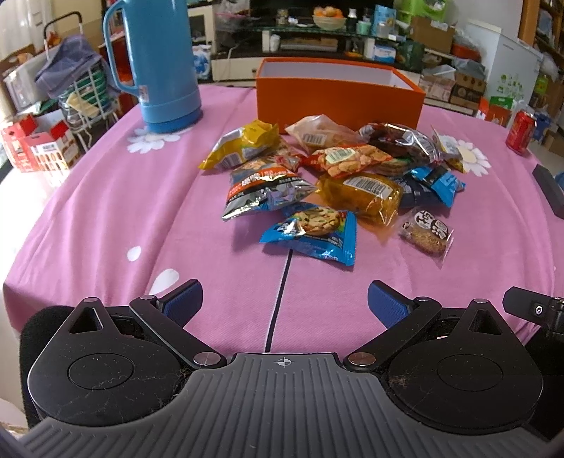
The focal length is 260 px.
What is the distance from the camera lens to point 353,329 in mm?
212

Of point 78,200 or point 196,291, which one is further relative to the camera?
point 78,200

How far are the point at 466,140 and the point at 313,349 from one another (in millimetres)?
546

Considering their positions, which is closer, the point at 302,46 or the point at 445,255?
the point at 445,255

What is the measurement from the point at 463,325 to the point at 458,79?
6.375ft

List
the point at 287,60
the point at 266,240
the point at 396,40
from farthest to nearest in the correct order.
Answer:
the point at 396,40 > the point at 287,60 > the point at 266,240

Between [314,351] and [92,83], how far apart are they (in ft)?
5.014

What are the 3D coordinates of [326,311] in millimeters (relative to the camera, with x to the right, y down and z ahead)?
(35, 81, 225)

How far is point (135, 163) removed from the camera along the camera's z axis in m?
0.386

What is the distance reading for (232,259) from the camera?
26.3 cm

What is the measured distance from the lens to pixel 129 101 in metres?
1.346

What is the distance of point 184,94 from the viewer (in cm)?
42.2

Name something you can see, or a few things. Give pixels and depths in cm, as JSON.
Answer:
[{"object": "dark foil pack", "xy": [398, 141], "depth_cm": 33.1}, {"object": "bench", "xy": [105, 211], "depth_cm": 30.7}, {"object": "snacks", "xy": [331, 176], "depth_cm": 30.0}, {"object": "blue thermos", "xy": [158, 67], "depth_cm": 36.3}, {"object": "golden bread pack", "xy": [362, 196], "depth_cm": 27.7}, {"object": "blue cookie packet", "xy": [313, 228], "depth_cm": 25.6}]

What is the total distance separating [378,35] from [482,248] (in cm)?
161.7

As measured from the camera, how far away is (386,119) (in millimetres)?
401

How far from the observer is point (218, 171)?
0.363m

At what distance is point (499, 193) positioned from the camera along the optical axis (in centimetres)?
34.7

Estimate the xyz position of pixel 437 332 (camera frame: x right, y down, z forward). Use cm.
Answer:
(5.8, 4.3, 8.3)
